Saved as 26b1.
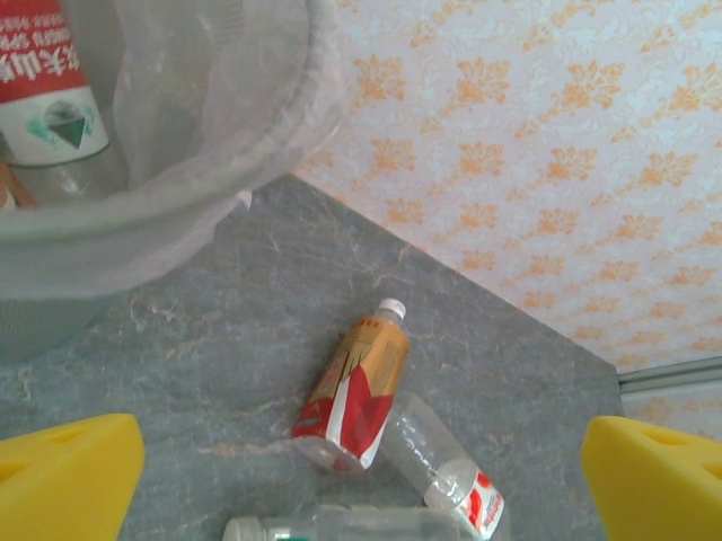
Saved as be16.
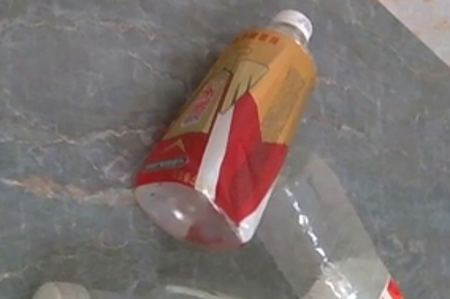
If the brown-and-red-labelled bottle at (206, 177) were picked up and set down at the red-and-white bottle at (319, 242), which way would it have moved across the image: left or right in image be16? right
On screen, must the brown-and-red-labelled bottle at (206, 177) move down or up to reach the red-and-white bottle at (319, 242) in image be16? down
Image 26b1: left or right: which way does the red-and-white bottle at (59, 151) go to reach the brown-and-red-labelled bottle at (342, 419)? right
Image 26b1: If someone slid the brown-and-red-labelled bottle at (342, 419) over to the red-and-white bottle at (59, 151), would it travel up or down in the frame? up
